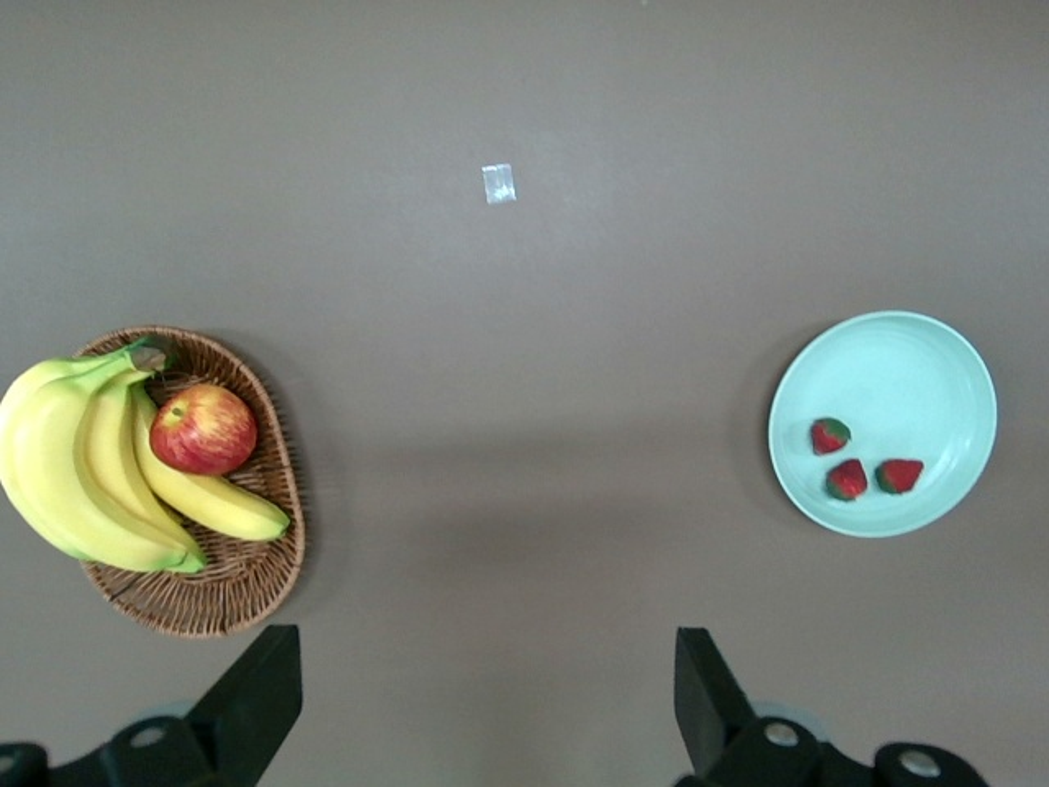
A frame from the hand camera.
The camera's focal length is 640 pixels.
Before I do anything, I need to know how wide the red apple is. Answer: Around 0.076 meters.
Tell me how wide the mint-green plate is. Answer: Around 0.194 meters.
How far from the camera would you say the wicker basket is? Answer: Around 0.577 meters.
